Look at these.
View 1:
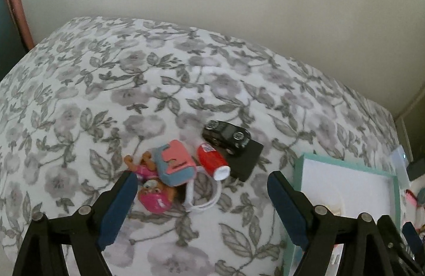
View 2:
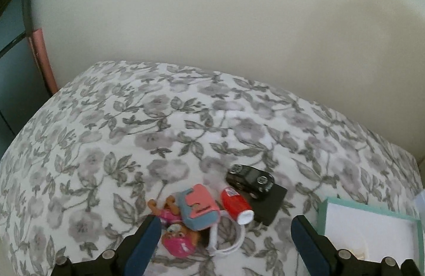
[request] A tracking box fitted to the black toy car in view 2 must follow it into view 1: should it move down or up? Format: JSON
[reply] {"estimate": "up"}
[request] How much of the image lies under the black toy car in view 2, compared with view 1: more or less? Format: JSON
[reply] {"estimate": "less"}
